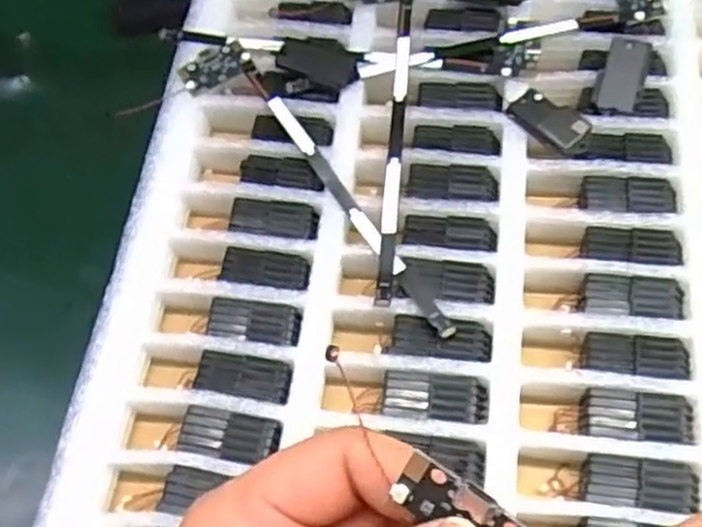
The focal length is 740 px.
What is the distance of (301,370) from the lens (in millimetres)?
302

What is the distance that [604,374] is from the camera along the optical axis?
28.9 cm

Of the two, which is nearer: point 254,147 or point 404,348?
point 404,348

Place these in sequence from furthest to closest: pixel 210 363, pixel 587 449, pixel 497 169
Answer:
pixel 497 169, pixel 210 363, pixel 587 449

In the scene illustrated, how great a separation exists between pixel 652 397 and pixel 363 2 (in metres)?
0.240

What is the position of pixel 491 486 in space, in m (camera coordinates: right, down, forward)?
(0.052, 0.083, 0.276)

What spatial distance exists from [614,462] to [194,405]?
0.536ft

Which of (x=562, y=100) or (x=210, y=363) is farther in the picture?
(x=562, y=100)

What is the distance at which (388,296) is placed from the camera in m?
0.308

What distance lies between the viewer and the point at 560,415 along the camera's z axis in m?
0.302

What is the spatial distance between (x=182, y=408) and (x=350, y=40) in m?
0.202

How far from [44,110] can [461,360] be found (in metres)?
0.345

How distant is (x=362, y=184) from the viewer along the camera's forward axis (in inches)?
14.15

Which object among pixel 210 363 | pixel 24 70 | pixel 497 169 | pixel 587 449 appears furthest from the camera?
pixel 24 70

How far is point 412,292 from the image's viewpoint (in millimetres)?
310

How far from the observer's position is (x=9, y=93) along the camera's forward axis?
49.0 cm

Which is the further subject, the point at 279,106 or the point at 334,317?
the point at 279,106

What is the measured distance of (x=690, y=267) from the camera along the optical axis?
12.28 inches

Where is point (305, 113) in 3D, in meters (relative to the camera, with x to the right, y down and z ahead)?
(-0.022, -0.072, 0.359)

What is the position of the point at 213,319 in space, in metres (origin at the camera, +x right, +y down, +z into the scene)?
(-0.059, 0.024, 0.318)

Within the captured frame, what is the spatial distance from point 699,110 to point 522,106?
80 millimetres

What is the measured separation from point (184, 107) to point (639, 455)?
25.7 centimetres

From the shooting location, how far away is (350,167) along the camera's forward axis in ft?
1.137
